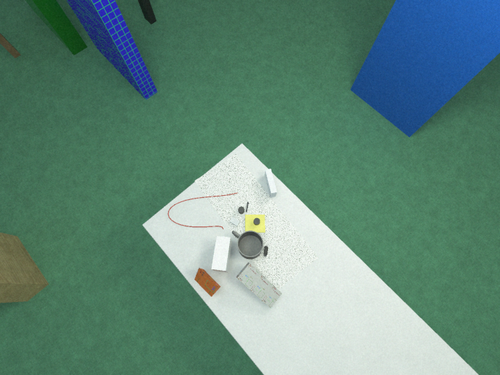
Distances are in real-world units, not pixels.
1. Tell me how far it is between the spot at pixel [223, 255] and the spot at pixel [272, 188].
30 cm
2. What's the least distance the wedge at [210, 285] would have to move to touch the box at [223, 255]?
2 cm
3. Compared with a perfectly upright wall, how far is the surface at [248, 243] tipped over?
90 degrees
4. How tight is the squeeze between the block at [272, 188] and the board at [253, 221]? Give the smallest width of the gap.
7 cm
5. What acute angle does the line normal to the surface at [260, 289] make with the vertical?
21 degrees
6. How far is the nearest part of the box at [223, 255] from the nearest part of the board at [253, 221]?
6 cm
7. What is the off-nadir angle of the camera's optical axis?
19 degrees
